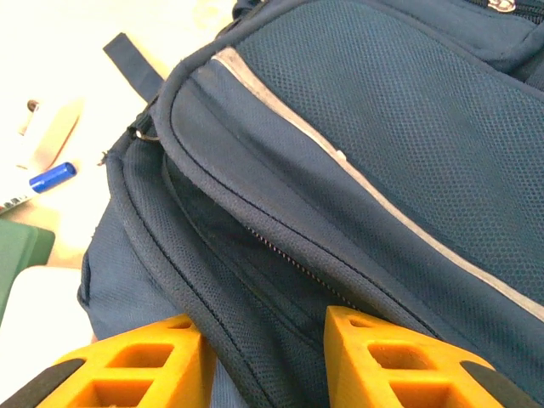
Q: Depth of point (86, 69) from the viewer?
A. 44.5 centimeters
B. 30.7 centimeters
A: B
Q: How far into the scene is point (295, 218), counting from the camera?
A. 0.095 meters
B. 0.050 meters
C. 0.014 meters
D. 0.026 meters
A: A
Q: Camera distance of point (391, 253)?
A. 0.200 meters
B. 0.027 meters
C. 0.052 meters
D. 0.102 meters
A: D
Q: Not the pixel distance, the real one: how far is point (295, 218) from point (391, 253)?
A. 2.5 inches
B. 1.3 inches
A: B
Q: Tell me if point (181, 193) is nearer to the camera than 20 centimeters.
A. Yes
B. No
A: A
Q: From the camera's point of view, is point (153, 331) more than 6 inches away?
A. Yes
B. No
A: B
